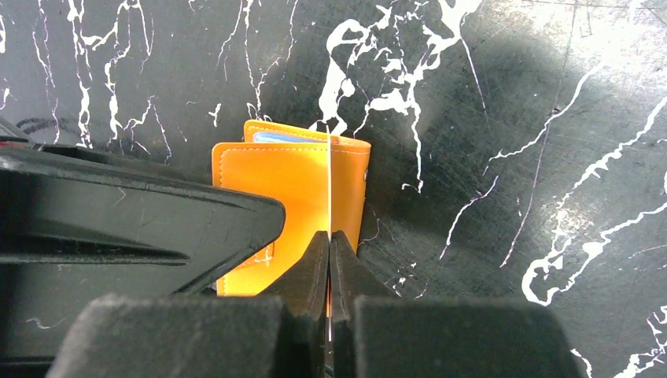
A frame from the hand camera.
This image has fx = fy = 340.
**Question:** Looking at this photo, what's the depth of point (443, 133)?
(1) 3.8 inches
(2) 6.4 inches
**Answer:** (2)

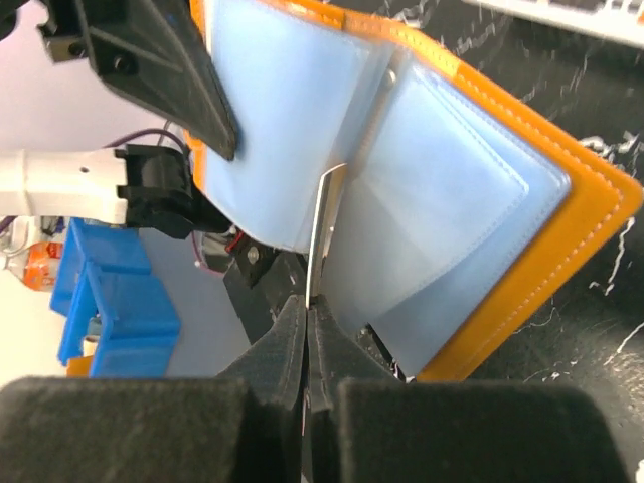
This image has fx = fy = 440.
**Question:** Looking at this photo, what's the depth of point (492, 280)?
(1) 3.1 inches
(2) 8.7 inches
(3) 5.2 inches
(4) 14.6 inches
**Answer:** (3)

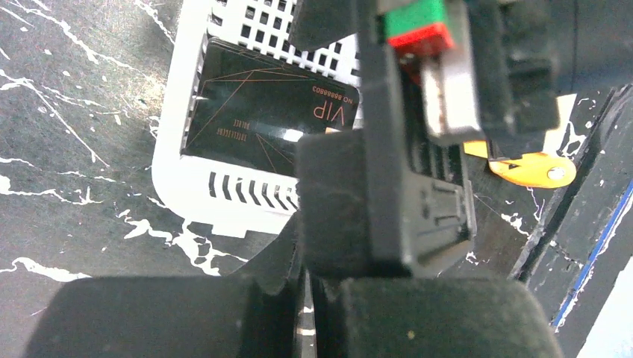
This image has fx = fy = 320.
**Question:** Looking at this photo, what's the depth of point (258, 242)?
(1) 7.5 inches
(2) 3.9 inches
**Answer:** (1)

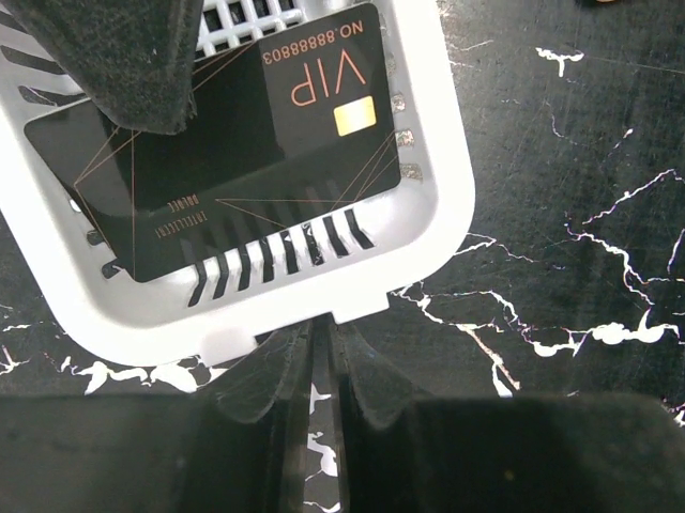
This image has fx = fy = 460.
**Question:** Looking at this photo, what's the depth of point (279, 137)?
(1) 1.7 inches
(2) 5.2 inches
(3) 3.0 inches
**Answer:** (2)

